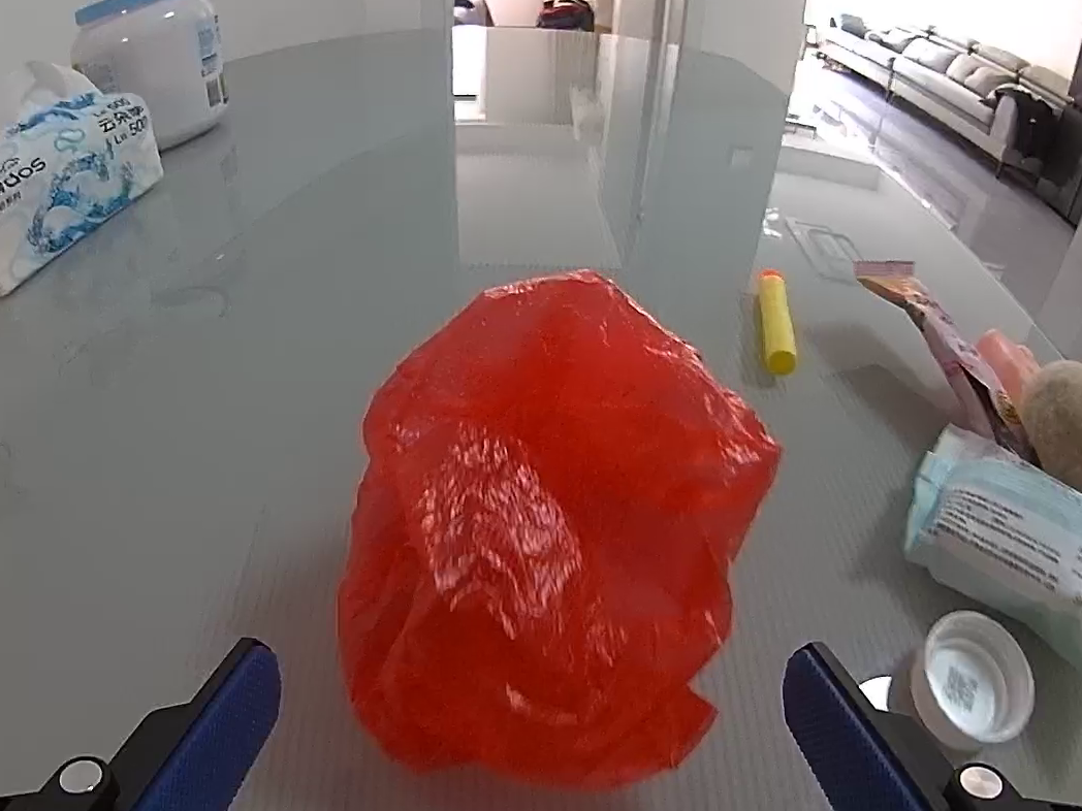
### Hey, how wide's the crumpled red plastic bag at x=554, y=522?
0.069 m.

### Need the closer of the crumpled red plastic bag at x=554, y=522 and the tissue pack at x=49, y=192 to the camera.
The crumpled red plastic bag.

### What is the direct line distance between the white jar at x=152, y=58 and the crumpled red plastic bag at x=554, y=522?
0.550 m.

